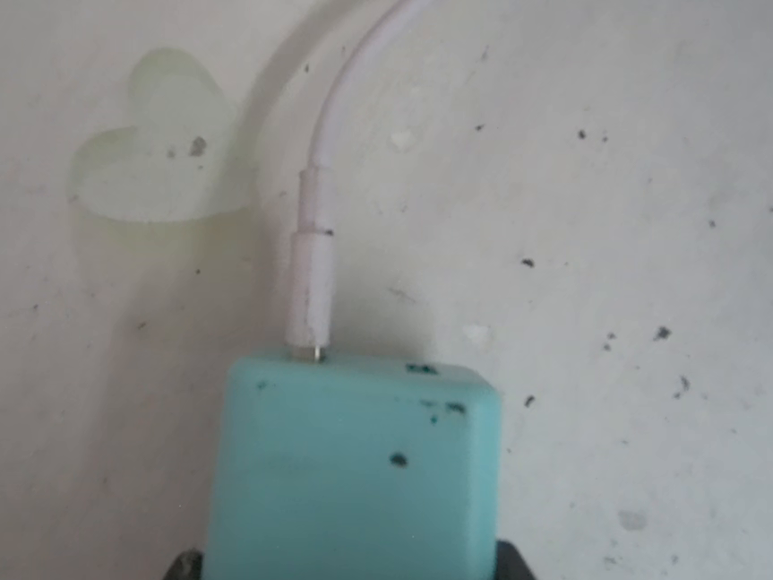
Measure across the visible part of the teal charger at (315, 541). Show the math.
Real span ≈ 4.0 cm
Edge pixels: (208, 532), (494, 556)
Span in the image = sqrt((494 - 208)^2 + (556 - 532)^2) = 287 px
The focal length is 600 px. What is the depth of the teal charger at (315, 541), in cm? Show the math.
Depth = focal length * real span / span in the image = 600 * 4.0 / 287 = 8.4 cm
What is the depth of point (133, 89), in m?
0.117
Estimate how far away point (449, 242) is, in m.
0.117
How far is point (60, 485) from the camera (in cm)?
11.1
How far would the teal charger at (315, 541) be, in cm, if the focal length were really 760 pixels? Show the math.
Depth = focal length * real span / span in the image = 760 * 4.0 / 287 = 10.6 cm
